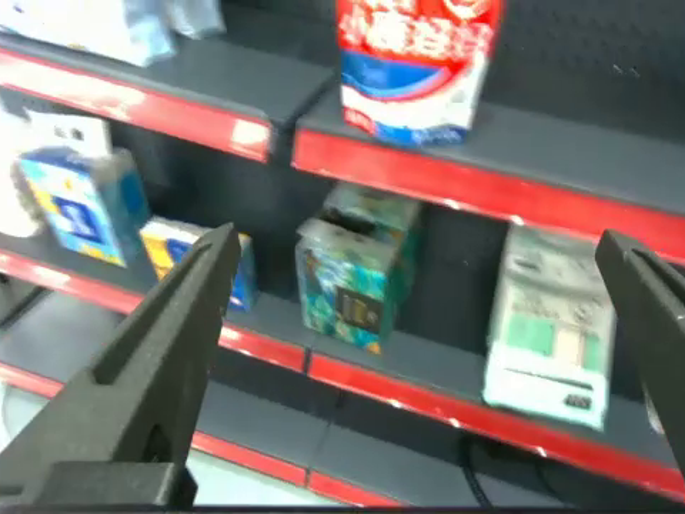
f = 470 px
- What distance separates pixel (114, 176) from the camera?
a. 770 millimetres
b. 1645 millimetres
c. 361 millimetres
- a.
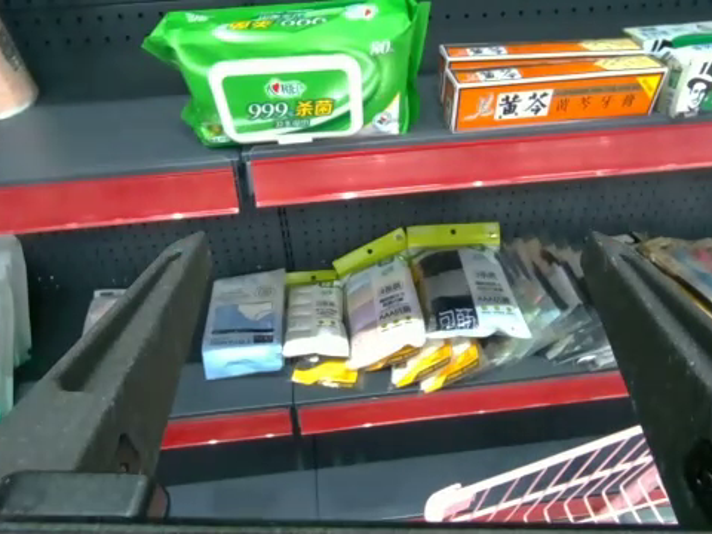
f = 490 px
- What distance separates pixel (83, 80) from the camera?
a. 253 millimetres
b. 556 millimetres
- b.
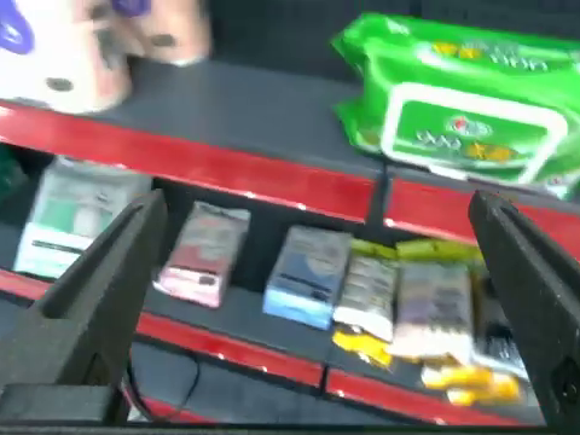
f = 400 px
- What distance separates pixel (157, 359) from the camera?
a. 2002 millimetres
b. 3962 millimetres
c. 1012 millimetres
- c.
